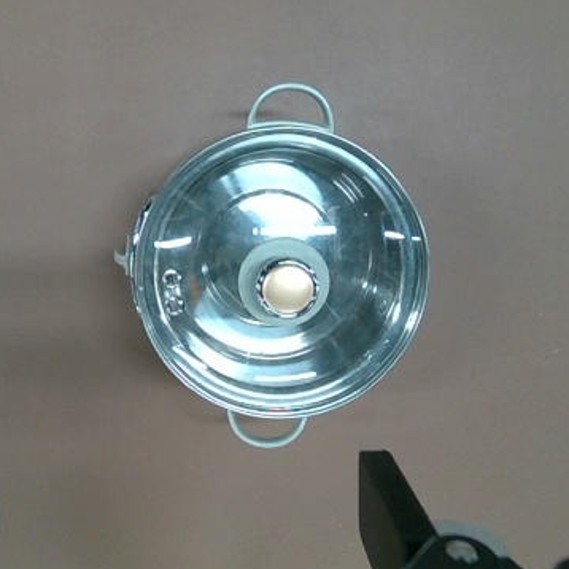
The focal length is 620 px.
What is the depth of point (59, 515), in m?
0.664
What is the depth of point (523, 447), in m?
0.654
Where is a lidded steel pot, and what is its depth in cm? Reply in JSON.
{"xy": [286, 285], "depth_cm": 45.5}
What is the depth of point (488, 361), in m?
0.644
